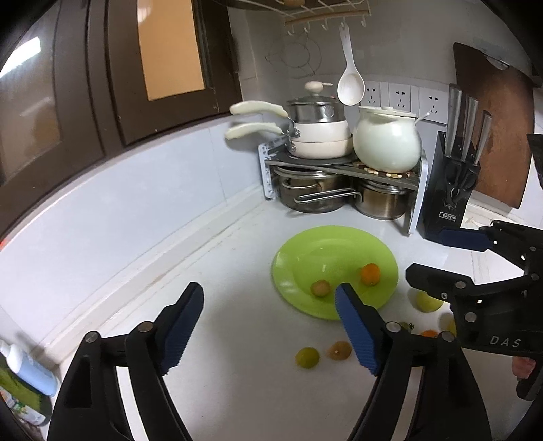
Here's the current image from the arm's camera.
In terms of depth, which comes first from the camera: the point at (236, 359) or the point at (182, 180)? The point at (236, 359), by the look of it.
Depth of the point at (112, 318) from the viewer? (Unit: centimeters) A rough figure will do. Somewhere near 31 cm.
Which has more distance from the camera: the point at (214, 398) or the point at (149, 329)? The farther one is the point at (214, 398).
